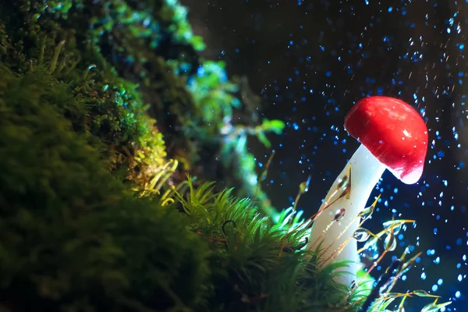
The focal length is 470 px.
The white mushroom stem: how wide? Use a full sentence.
The white mushroom stem has a width of 0.4 inches.

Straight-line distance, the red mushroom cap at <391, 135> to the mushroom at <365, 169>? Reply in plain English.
Straight-line distance, the red mushroom cap at <391, 135> to the mushroom at <365, 169>: 0.6 inches.

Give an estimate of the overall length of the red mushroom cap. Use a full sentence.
The physical length of the red mushroom cap comes to roughly 1.0 inches.

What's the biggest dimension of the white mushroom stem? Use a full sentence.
Based on the photo, the length of the white mushroom stem is estimated at 1.4 inches.

